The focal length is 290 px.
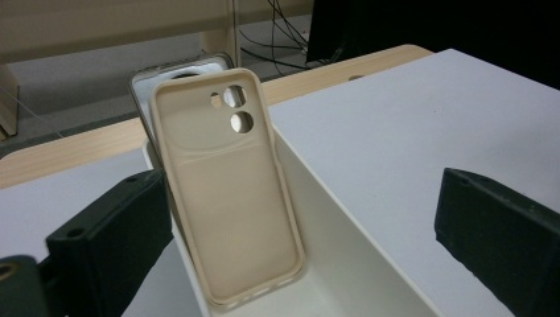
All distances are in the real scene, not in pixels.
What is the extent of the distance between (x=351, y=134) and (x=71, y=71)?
213.1 centimetres

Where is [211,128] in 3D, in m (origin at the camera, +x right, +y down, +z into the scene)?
(-0.053, -0.023, 0.223)

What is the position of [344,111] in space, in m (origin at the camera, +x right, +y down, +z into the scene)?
(0.094, -0.069, 0.421)

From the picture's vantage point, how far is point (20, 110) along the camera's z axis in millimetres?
1526

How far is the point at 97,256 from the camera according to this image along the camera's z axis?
0.198 ft

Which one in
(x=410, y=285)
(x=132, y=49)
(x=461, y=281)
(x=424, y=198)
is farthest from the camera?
(x=132, y=49)

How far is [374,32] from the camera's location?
1374 mm

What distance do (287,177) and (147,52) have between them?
7.360 feet

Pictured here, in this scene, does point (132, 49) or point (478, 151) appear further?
point (132, 49)

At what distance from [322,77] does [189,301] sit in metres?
0.436

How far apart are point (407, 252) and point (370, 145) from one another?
0.148m

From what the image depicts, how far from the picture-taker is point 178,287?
0.745 ft

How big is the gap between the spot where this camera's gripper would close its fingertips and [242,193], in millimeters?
120

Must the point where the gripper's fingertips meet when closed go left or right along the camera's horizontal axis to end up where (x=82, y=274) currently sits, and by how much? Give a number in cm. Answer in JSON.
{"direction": "left", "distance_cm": 5.0}

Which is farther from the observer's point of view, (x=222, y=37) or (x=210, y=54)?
(x=222, y=37)

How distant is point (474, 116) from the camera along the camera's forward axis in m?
0.425

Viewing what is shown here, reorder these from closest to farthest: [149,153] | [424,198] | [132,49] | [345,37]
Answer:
1. [149,153]
2. [424,198]
3. [345,37]
4. [132,49]

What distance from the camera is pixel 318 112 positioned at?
414mm

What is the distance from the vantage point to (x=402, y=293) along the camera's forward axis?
0.488 ft

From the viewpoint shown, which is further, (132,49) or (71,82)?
(132,49)

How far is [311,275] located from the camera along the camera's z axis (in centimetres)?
23.6

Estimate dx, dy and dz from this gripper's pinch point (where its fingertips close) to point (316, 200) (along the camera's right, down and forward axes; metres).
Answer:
(0.016, 0.021, 0.084)

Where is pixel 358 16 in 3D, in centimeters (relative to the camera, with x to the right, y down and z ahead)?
(37.7, -68.3, 136.6)

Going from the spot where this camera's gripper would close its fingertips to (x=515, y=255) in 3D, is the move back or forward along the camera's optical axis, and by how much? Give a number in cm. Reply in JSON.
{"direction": "back", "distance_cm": 4.6}

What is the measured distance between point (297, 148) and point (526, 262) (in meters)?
0.296

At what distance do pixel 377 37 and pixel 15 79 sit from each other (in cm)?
206.3

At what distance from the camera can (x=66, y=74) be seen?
182.0cm
